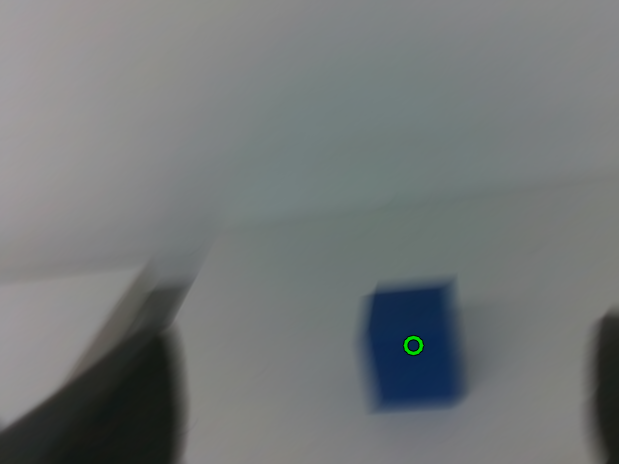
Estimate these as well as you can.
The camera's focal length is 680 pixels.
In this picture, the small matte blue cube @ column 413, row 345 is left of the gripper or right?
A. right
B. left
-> A.
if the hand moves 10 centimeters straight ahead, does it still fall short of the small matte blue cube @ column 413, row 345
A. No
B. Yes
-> B.
